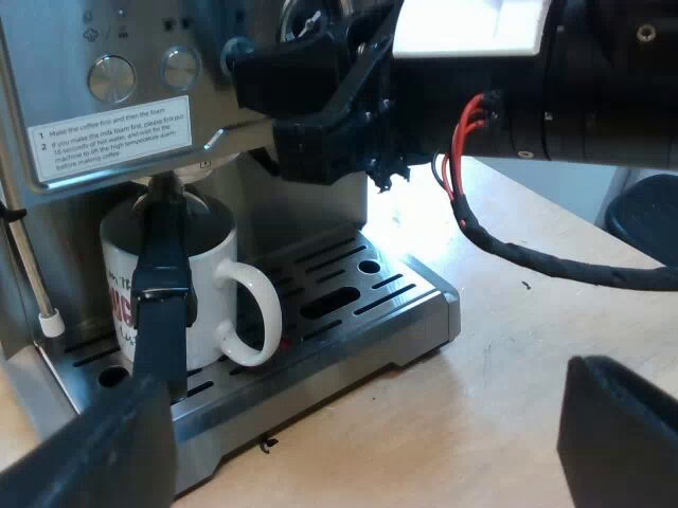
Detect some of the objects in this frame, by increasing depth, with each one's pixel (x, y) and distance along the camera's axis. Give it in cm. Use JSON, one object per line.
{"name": "silver espresso machine", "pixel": [99, 98], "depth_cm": 25.9}
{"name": "black portafilter", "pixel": [163, 296], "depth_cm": 27.4}
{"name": "white mug", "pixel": [211, 237], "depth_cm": 39.0}
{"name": "black chair", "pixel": [644, 216], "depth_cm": 113.9}

